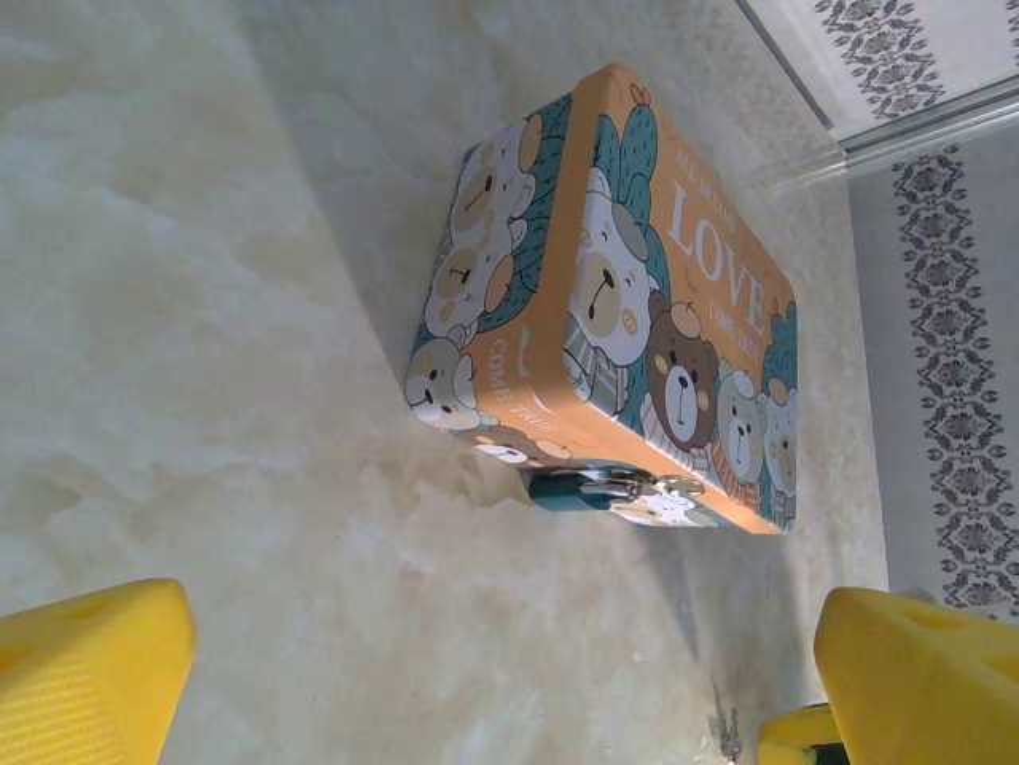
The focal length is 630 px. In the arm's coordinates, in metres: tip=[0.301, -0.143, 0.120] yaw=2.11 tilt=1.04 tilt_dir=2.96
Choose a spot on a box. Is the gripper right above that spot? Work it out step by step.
Box: pixel (610, 319)
Going straight down, the gripper lands at: (200, 583)
Offset right in the picture ≈ 0.079 m
Offset up in the picture ≈ 0.076 m
Picture right, in the arm's axes = (cos(yaw), sin(yaw)) = (cos(2.11), sin(2.11)) = (-0.513, 0.858)
Picture up, in the arm's axes = (-sin(yaw), cos(yaw)) = (-0.858, -0.513)
Move = offset right × picture right + offset up × picture up = 0.079 × (-0.513, 0.858) + 0.076 × (-0.858, -0.513) = (-0.106, 0.029) m
Target = tip + move = (0.301, -0.143) + (-0.106, 0.029) = (0.195, -0.114) m
Length of the move = √((-0.106)² + 0.029²) = 0.110 m
Lined up (within 0.02 m)? 0.110 ≥ 0.02, so no
